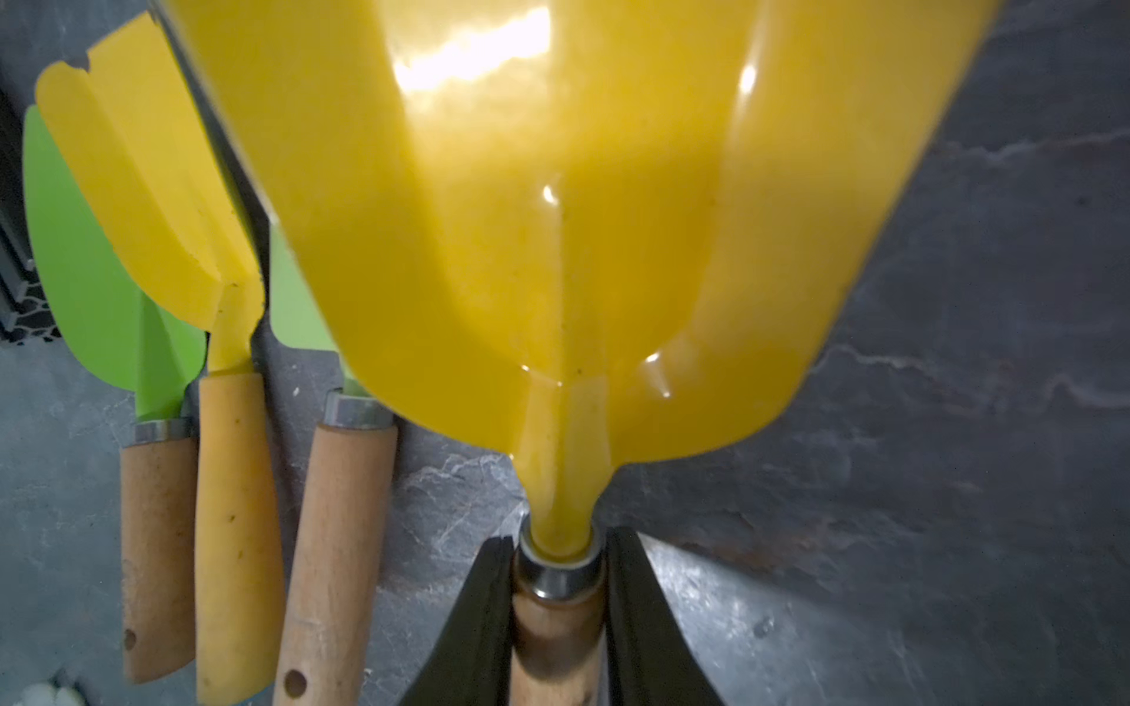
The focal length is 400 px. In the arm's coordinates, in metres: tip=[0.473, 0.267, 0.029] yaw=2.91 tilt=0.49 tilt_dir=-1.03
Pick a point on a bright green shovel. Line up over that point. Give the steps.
Bright green shovel: pixel (139, 349)
Spot straight below the gripper: (558, 568)
Offset right in the image ≈ -0.187 m
Offset up in the image ≈ 0.038 m
Image right, in the arm's axes = (cos(yaw), sin(yaw)) = (cos(2.91), sin(2.91)) = (-0.973, 0.230)
Image up, in the arm's axes = (-sin(yaw), cos(yaw)) = (-0.230, -0.973)
Move = offset right × image right + offset up × image up = -0.187 × (-0.973, 0.230) + 0.038 × (-0.230, -0.973) = (0.173, -0.080) m
Target = tip + move = (0.473, 0.267) + (0.173, -0.080) = (0.646, 0.187) m
Distance to move = √(0.173² + (-0.080)²) = 0.191 m
Lined up before the move (within 0.02 m)? 0.191 ≥ 0.02, so no
